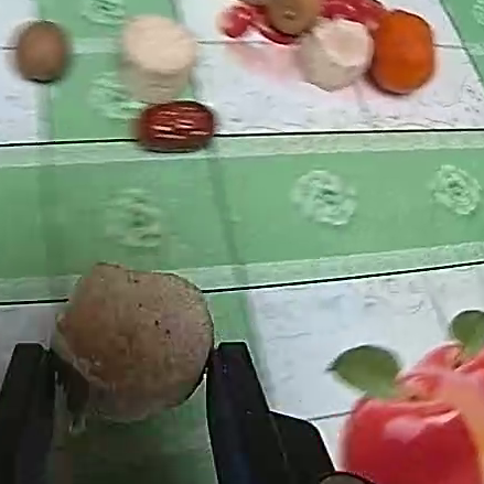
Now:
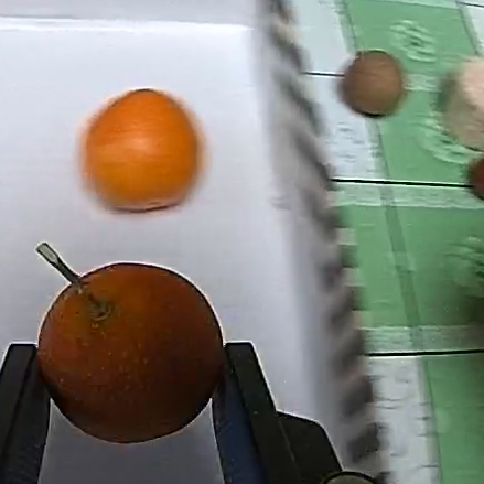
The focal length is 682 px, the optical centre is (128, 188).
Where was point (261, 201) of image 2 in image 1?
out of view
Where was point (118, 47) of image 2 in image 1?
out of view
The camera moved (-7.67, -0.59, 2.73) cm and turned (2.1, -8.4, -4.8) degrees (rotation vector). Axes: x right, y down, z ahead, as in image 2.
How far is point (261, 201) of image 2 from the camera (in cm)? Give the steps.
Match in image 1: out of view, so can't triangulate
Estimated depth ≈ 20.1 cm
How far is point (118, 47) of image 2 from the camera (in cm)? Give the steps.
Match in image 1: out of view, so can't triangulate
Estimated depth ≈ 23.5 cm
